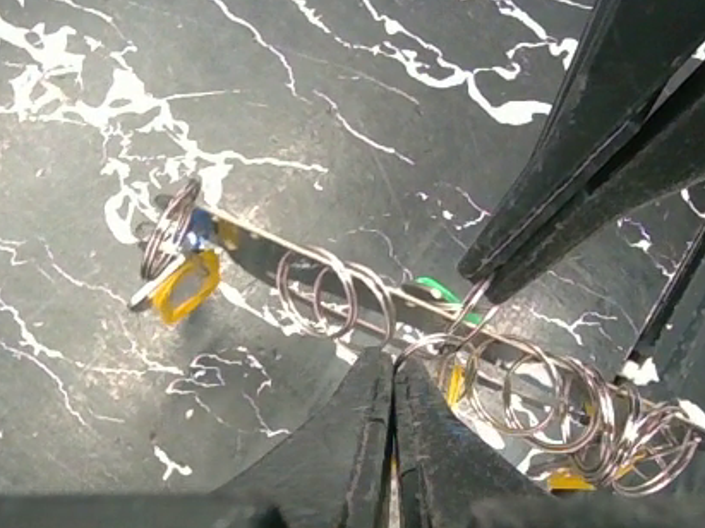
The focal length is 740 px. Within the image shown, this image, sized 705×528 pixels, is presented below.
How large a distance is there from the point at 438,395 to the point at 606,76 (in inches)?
2.25

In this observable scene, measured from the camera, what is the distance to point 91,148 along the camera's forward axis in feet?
1.004

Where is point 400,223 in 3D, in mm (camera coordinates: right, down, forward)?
(21, -17, 322)

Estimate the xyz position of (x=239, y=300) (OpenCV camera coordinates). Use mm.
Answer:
(-45, 15, 301)

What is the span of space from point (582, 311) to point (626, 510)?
12.15 inches

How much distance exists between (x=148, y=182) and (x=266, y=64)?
0.244 feet

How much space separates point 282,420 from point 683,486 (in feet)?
0.591

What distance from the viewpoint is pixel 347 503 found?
74mm

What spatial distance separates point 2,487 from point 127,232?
103mm

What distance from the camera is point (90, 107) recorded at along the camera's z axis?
0.310 metres

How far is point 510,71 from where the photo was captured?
352 mm

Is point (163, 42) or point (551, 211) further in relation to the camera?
point (163, 42)

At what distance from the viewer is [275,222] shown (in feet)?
1.028

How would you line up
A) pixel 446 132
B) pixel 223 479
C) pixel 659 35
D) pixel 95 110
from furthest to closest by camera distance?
1. pixel 446 132
2. pixel 95 110
3. pixel 223 479
4. pixel 659 35

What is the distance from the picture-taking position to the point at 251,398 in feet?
0.959

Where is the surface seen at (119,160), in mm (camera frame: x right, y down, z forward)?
(-93, -42, 307)

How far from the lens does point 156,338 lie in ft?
0.954

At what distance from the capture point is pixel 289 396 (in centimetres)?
29.5

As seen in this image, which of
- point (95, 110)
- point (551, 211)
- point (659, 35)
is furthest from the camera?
point (95, 110)

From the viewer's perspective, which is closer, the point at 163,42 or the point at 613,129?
the point at 613,129

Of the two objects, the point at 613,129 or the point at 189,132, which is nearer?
the point at 613,129

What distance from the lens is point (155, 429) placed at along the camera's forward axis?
283 mm

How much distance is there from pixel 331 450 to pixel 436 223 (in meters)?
0.240
